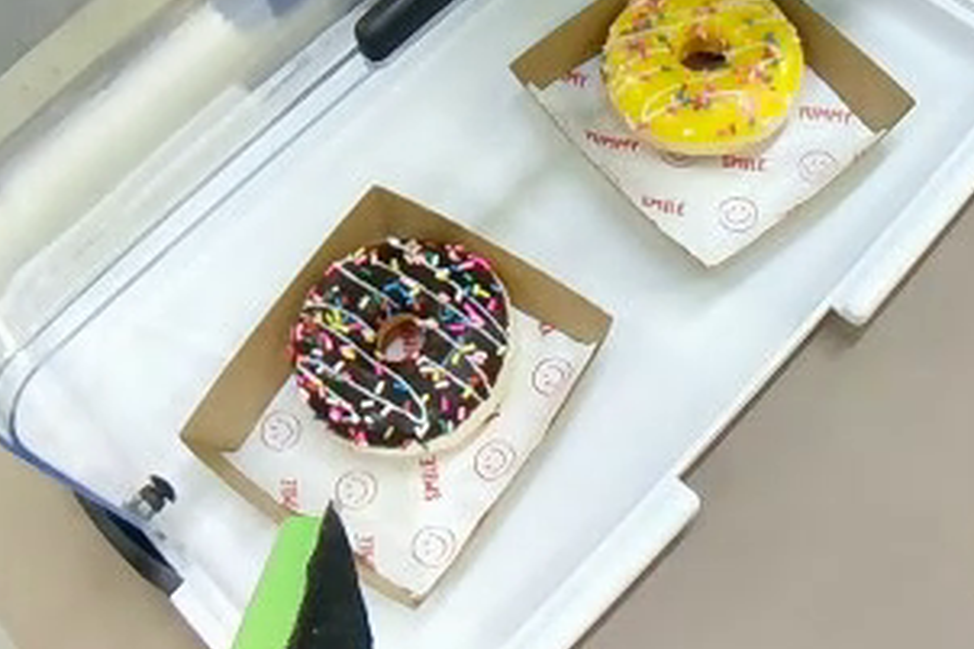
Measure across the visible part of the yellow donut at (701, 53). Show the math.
Actual span ≈ 9.3 cm
Edges: (604, 79), (802, 53)
Apparent span = sqrt((802 - 604)^2 + (79 - 53)^2) = 200 px
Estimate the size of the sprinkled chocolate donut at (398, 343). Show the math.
Actual span ≈ 8.7 cm
Edges: (399, 240), (399, 447)
Apparent span = 447 - 240 = 207 px
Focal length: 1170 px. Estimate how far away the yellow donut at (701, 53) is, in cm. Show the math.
Depth = focal length * actual span / apparent span = 1170 * 9.3 / 200 = 54.4 cm
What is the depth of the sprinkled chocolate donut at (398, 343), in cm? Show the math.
Depth = focal length * actual span / apparent span = 1170 * 8.7 / 207 = 49.2 cm
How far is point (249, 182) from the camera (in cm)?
55.0
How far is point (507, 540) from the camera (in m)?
0.454
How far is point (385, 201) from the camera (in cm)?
50.4
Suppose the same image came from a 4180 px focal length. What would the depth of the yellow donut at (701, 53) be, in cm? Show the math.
Depth = focal length * actual span / apparent span = 4180 * 9.3 / 200 = 194.4 cm
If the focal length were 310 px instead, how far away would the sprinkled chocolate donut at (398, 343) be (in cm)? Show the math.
Depth = focal length * actual span / apparent span = 310 * 8.7 / 207 = 13.0 cm
